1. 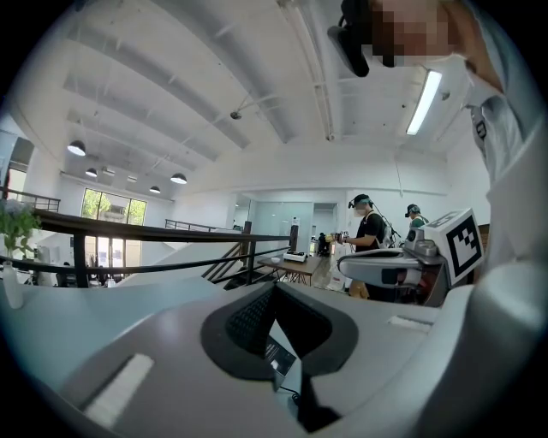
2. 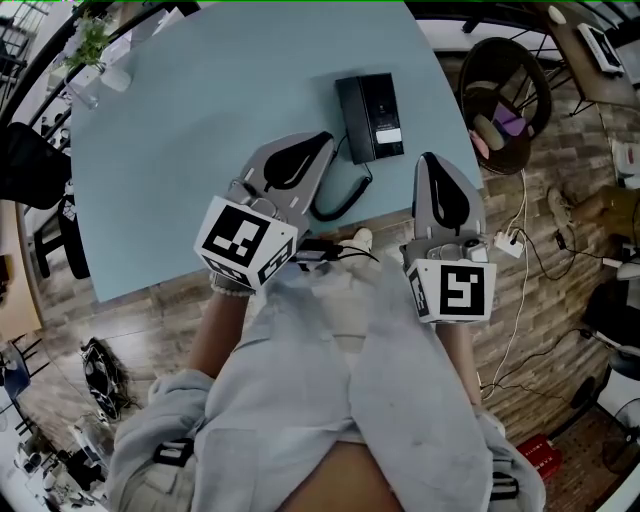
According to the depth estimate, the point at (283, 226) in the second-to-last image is 4.81 m from the camera.
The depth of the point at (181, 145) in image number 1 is 3.28 m.
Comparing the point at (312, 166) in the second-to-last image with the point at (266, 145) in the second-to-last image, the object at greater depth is the point at (266, 145) in the second-to-last image.
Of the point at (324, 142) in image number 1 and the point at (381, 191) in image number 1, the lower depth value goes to the point at (381, 191) in image number 1.
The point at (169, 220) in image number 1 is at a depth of 5.37 m.
